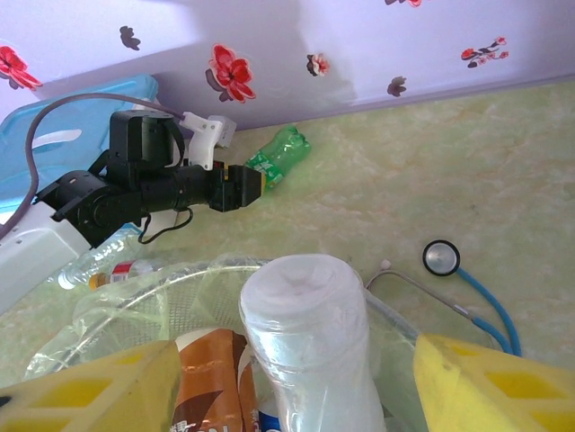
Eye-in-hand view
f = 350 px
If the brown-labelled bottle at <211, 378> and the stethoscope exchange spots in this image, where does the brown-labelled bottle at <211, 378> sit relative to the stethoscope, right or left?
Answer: Right
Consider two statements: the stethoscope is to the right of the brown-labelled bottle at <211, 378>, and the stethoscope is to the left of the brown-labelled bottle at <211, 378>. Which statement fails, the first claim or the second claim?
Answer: The second claim
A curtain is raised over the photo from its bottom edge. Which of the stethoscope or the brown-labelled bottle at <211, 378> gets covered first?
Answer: The brown-labelled bottle
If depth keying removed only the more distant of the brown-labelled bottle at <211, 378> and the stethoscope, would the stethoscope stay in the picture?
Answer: No
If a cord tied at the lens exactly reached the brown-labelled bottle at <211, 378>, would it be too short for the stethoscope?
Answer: Yes
